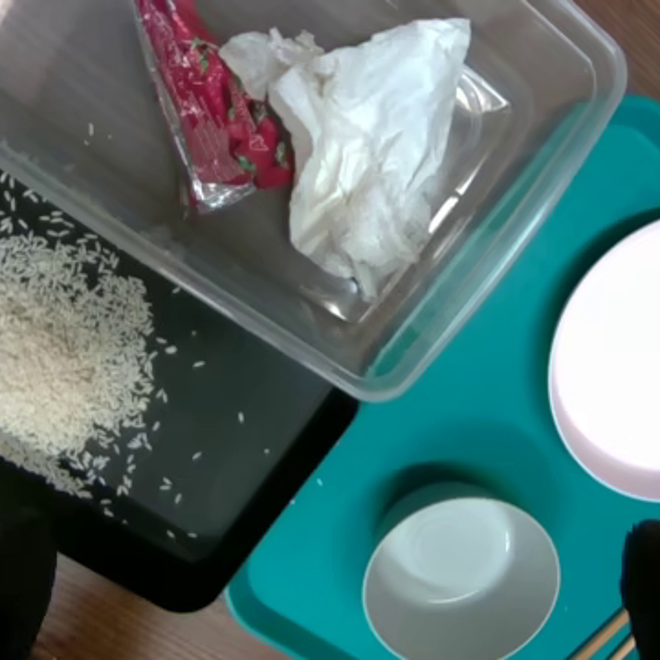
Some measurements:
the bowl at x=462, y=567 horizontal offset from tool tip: Right 8.3 centimeters.
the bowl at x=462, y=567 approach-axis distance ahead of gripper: 22.4 centimeters.
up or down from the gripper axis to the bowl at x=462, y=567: Down.
